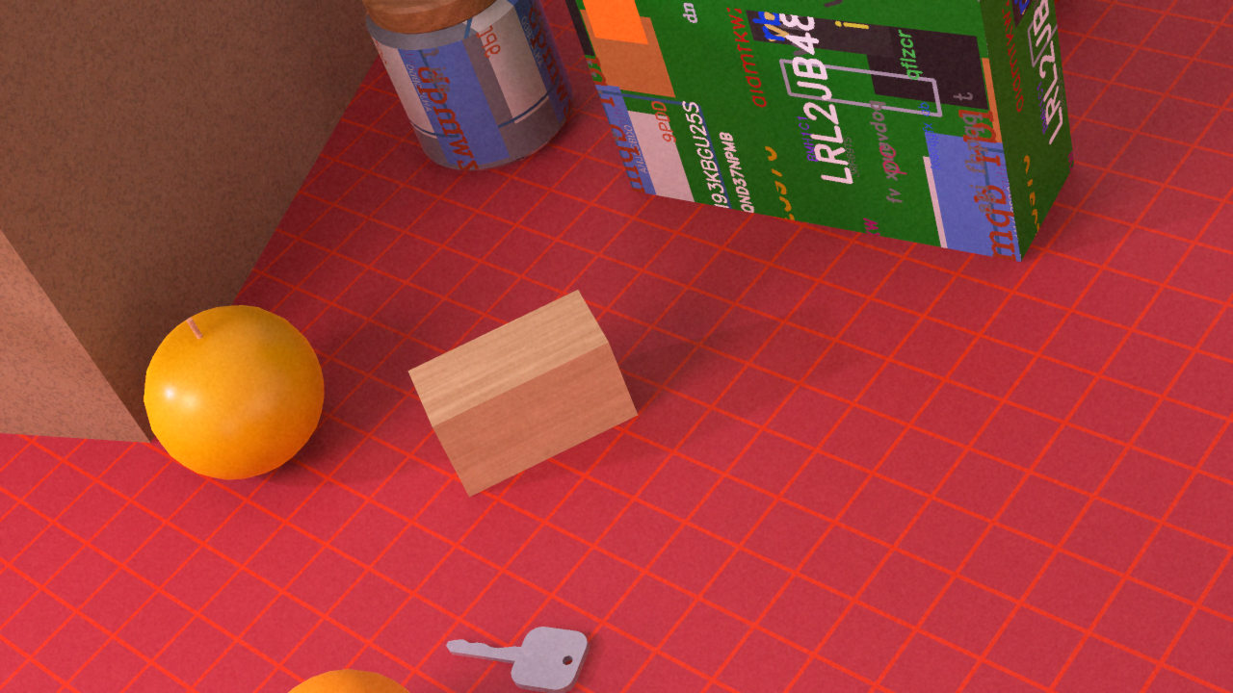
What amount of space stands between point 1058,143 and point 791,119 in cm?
11.1

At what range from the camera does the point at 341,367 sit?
797mm

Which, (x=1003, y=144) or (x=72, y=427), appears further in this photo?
(x=72, y=427)

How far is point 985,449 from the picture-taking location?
26.14 inches

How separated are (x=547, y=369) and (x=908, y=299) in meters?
0.154

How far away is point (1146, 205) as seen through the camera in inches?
28.68

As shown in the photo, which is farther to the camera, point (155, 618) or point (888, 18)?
point (155, 618)

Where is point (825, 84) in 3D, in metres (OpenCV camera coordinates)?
(0.084, -0.105, 0.707)

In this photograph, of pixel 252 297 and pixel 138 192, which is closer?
pixel 138 192

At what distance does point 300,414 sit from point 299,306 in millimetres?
115

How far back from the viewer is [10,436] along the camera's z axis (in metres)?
0.828

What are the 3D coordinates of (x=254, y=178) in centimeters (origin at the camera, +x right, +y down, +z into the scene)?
(-17.7, -8.2, 86.5)

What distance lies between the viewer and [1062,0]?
0.836 m

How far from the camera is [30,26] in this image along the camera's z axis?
0.718 metres

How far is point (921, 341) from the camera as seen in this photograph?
71.1cm

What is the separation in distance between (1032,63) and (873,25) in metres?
0.069

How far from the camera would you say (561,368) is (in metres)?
0.695

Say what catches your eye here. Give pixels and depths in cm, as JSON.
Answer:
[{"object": "block", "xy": [523, 393], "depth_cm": 69.6}]
